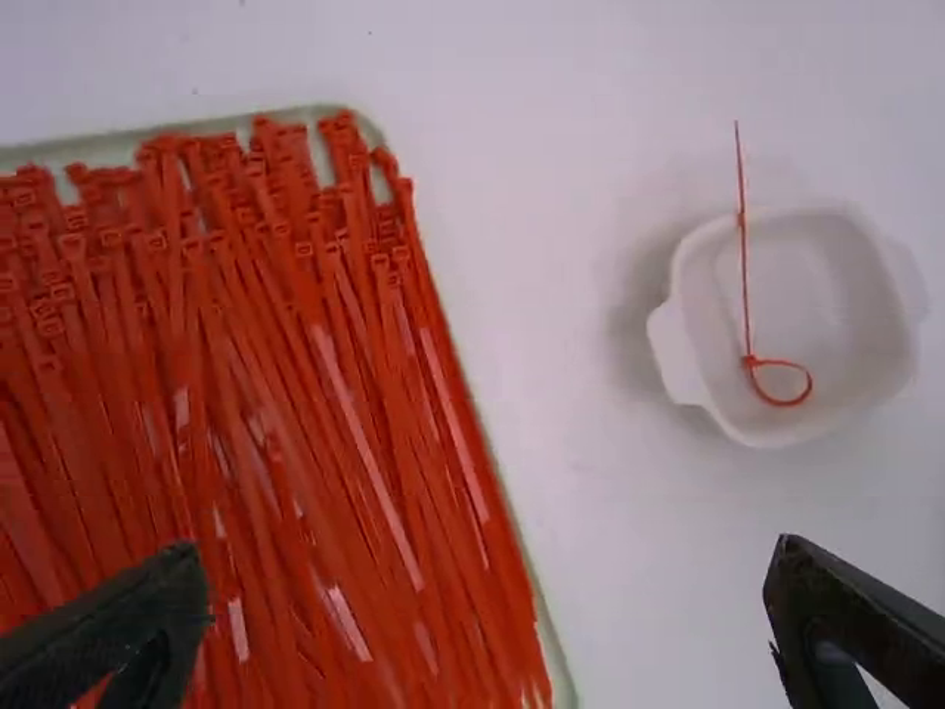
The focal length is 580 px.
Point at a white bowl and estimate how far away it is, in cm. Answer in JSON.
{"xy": [837, 291], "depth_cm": 42.0}
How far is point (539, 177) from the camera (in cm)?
36.6
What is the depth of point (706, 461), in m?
0.372
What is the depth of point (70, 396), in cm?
25.2
